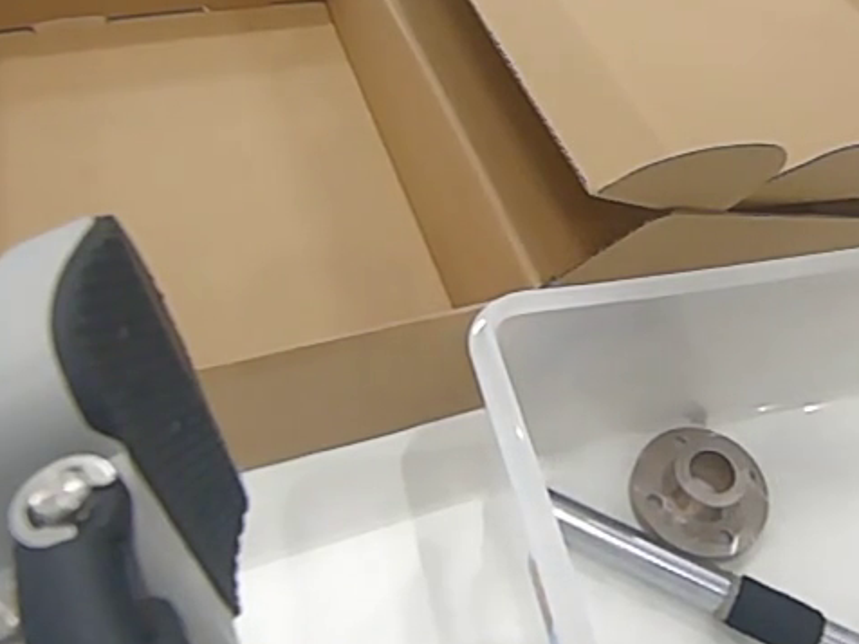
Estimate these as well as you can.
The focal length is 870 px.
<question>Relative to the flange, is the camera's pointing error a leftward one? Format: JSON</question>
<answer>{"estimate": "yes"}</answer>
<question>Suppose two copies of the flange slid sideways at the same speed in opposite directions. Which way, right or left, is the one that exits the photo last going? Format: JSON</question>
<answer>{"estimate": "left"}</answer>
